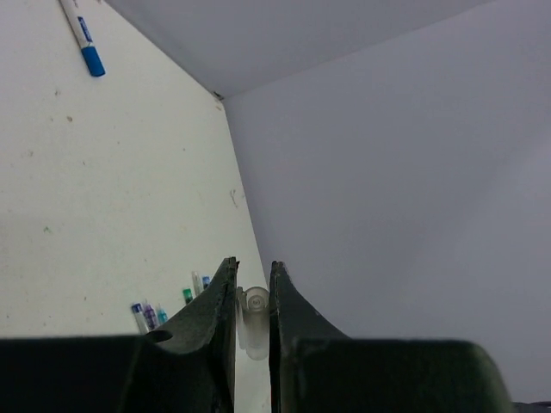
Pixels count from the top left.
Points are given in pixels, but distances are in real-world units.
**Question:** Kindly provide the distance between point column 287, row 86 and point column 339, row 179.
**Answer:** about 28.7 cm

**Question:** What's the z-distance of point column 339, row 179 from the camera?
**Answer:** about 85.2 cm

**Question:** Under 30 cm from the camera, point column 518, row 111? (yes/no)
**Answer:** no

